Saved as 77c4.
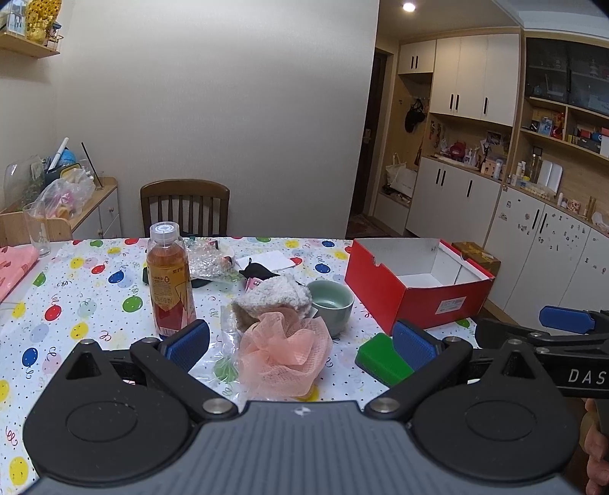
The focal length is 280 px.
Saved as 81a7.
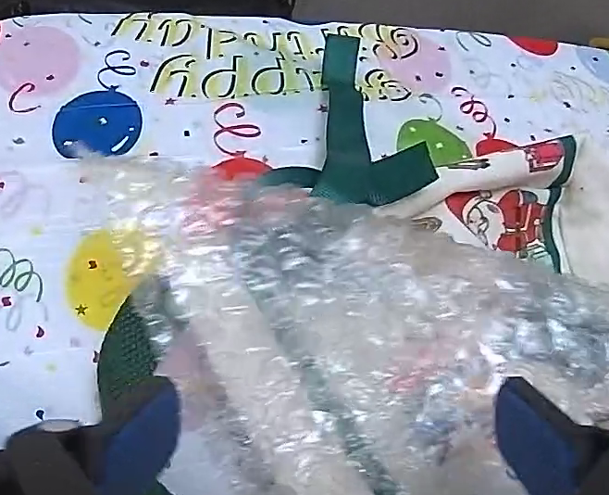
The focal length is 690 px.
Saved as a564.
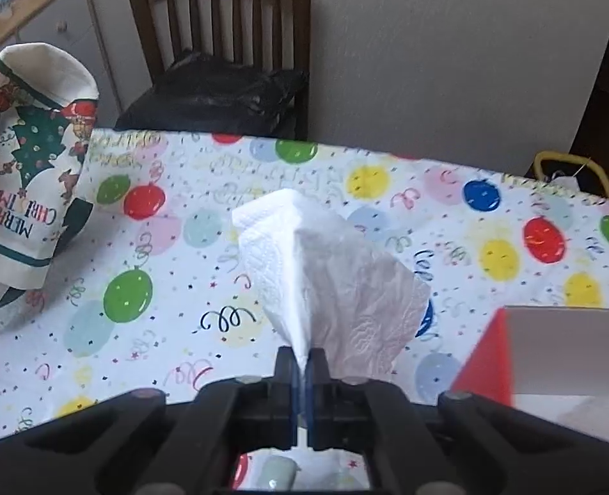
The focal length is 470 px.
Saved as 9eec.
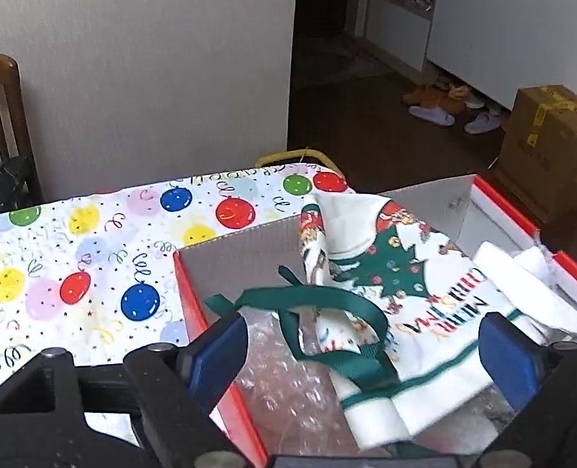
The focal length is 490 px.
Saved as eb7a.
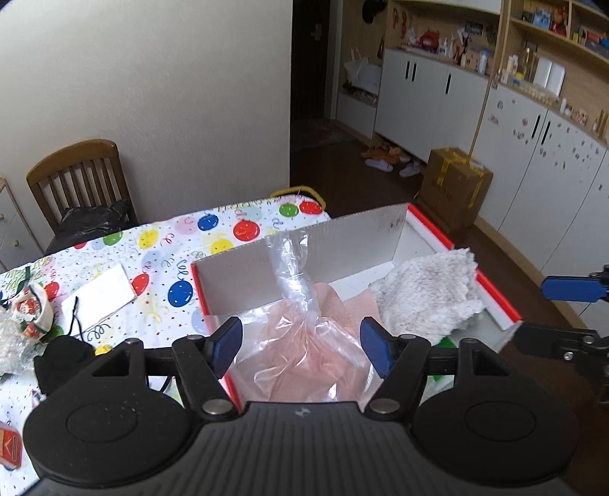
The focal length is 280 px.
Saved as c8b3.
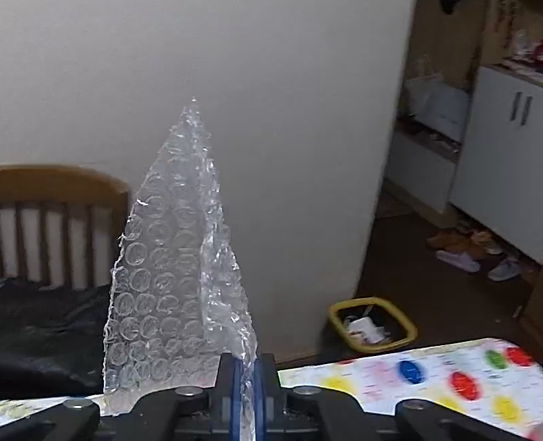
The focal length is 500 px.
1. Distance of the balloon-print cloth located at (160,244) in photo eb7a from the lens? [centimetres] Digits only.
44
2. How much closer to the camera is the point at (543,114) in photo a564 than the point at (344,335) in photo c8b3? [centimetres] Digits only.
29
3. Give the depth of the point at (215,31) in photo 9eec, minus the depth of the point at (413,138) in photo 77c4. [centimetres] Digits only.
-188
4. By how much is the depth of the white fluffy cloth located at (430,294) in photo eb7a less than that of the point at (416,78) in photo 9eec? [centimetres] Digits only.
235
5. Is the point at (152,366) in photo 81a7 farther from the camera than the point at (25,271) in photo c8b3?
No.
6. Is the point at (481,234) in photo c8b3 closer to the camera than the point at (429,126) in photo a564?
No.
